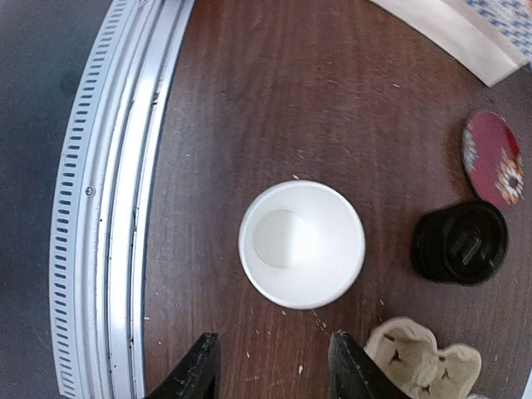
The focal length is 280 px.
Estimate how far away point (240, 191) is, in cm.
30.0
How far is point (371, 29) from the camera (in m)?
0.348
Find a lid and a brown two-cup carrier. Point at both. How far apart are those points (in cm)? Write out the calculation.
Lid: pixel (301, 243), depth ≈ 29.6 cm
Brown two-cup carrier: pixel (424, 366), depth ≈ 25.9 cm
Offset in the image plane ≈ 21.4 cm
Depth offset = 29.6 − 25.9 = 3.7 cm
Total distance = √(offset in the image plane² + depth offset²) = √(21.4² + 3.7²) = 21.7 cm
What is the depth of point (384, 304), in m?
0.305
